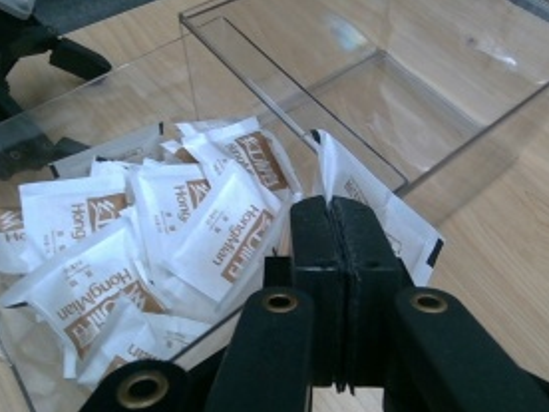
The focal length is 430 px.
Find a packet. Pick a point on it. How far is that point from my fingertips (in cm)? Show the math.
Where the fingertips would meet: at (323, 230), depth ~ 11.2 cm
Packet: at (351, 182), depth ~ 14.6 cm
Ahead = object depth - fingertip depth = 14.6 - 11.2 = 3.4 cm
Right of the fingertips ~ 1.2 cm
Down from the fingertips ~ -1.4 cm
Distance = sqrt(ahead**2 + right**2 + down**2) = sqrt(3.4**2 + 1.2**2 + (-1.4)**2) = 3.9 cm
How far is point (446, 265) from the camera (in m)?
0.283
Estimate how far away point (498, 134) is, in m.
0.217
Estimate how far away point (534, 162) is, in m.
0.333
